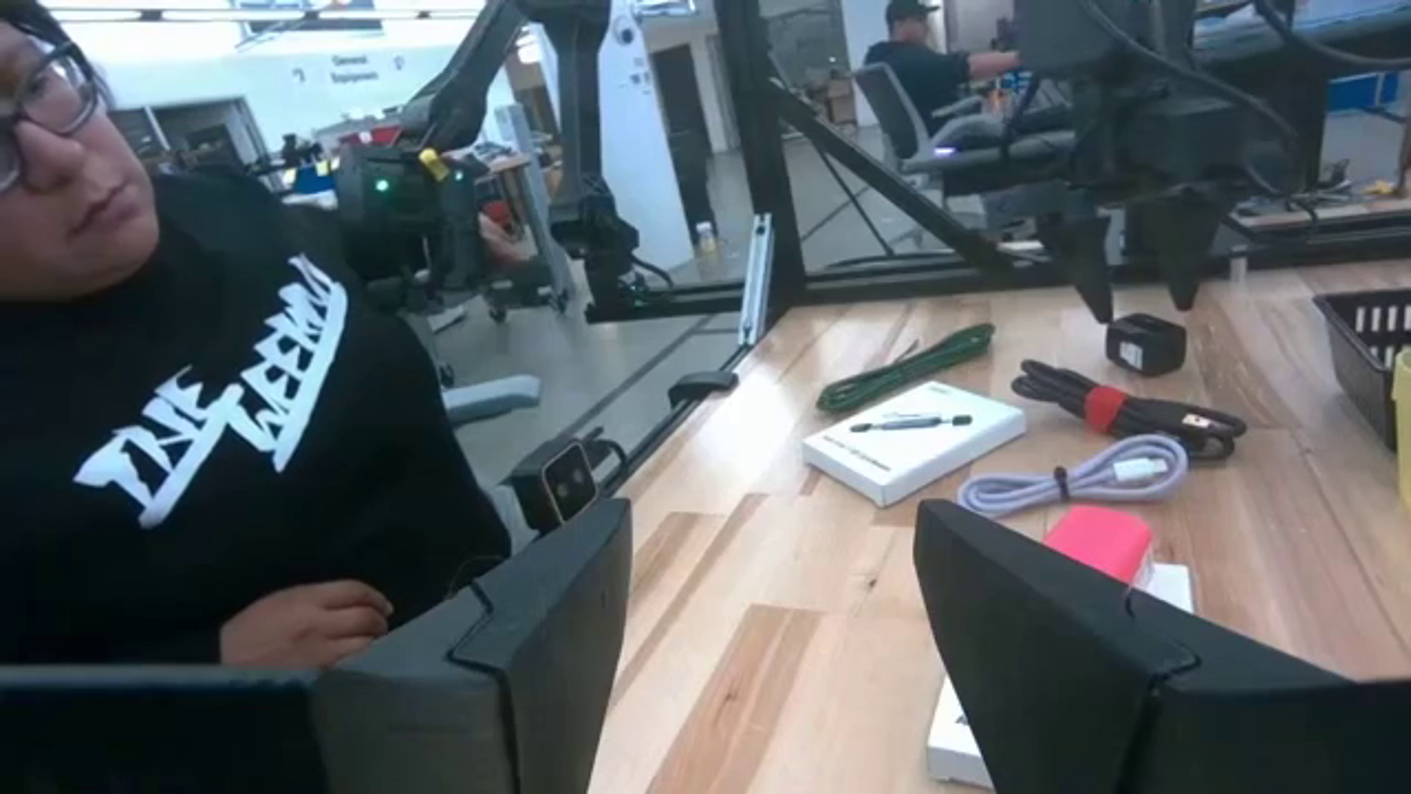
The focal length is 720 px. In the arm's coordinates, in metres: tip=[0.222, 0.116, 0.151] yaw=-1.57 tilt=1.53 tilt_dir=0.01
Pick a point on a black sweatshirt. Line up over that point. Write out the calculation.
Black sweatshirt: pixel (232, 464)
Spot straight below the gripper: below the picture
Gap right in the picture: about -0.299 m
Gap up in the picture: about 0.263 m
Picture right, in the arm's axes = (cos(yaw), sin(yaw)) = (cos(-1.57), sin(-1.57)) = (0.001, -1.000)
Picture up, in the arm's axes = (-sin(yaw), cos(yaw)) = (1.000, 0.001)
Move = gap right * picture right + gap up * picture up = -0.299 * (0.001, -1.000) + 0.263 * (1.000, 0.001) = (0.263, 0.299) m
New position = tip + move = (0.222, 0.116) + (0.263, 0.299) = (0.485, 0.415) m
Length of the move = sqrt(0.263^2 + 0.299^2) = 0.398 m
Lined up already (within 0.02 m)? 0.398 >= 0.02, so no
